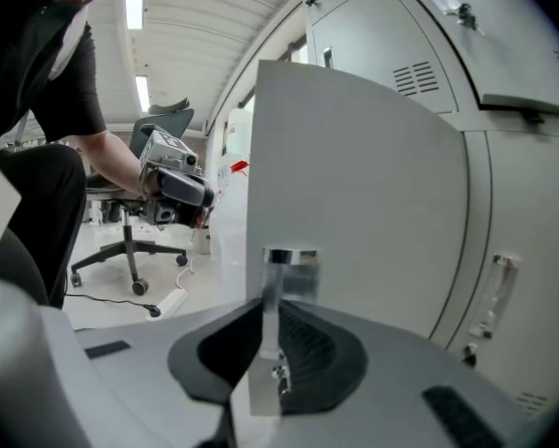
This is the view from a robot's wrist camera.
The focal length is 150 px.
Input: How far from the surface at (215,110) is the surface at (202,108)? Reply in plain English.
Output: Somewhere around 0.46 meters.
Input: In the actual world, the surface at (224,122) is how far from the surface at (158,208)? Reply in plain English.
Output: approx 4.41 meters
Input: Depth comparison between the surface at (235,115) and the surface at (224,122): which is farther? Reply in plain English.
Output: That would be the surface at (224,122).
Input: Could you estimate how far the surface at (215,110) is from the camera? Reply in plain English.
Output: Approximately 3.09 meters.
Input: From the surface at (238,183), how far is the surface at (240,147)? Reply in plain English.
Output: That's roughly 1.14 meters.
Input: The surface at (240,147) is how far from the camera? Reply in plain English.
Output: Looks like 1.33 meters.
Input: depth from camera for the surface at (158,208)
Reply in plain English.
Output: Somewhere near 0.22 meters.
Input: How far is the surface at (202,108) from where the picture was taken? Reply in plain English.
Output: The surface at (202,108) sits about 3.14 meters away.
